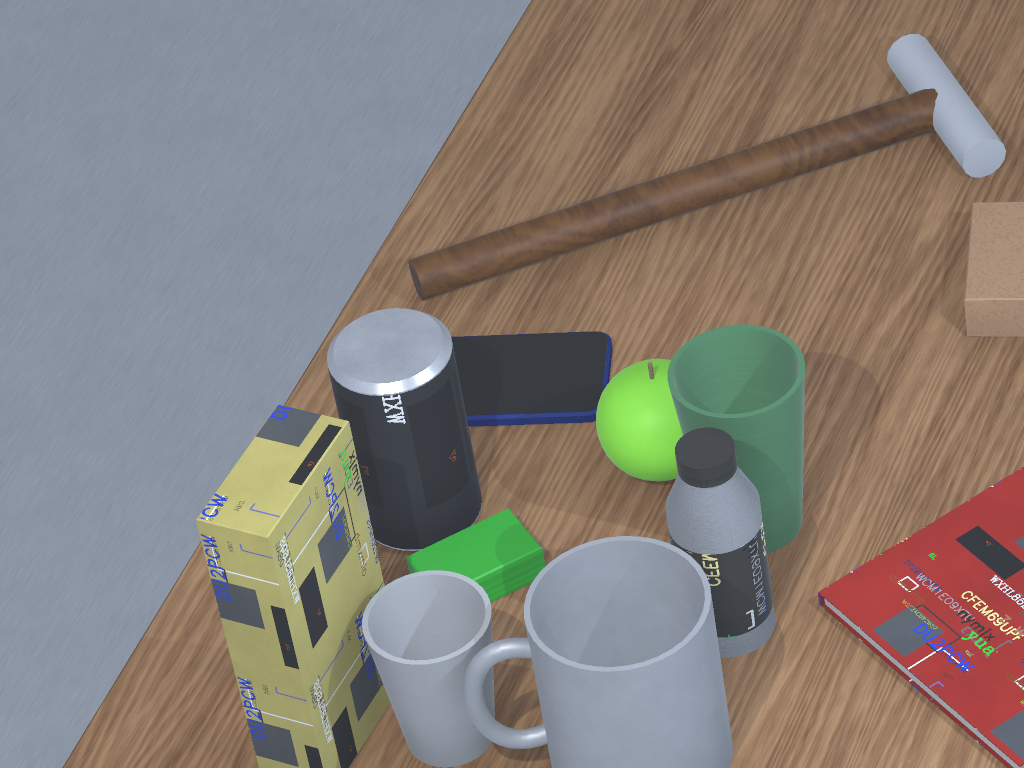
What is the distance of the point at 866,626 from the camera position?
215.1 cm

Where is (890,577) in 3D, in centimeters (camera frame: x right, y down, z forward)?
(19.5, 10.0, 217.4)

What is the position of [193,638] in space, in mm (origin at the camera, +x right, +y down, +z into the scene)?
(-168, 134, 2223)

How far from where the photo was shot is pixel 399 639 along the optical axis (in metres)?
2.126

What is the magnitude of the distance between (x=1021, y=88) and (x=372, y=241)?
1158 mm

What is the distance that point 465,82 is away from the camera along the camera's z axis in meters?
3.689

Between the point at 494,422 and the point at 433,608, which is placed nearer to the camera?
the point at 433,608

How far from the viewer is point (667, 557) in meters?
2.075

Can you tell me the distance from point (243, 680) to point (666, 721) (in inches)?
8.44

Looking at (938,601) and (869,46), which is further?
(869,46)

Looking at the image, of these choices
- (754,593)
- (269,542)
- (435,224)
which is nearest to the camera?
(269,542)

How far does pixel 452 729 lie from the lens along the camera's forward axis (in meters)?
2.108

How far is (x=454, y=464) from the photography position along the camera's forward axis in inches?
87.29

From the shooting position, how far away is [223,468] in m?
3.364

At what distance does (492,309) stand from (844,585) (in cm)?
31.5

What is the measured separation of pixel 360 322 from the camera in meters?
2.205

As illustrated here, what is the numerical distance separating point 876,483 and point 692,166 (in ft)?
0.873
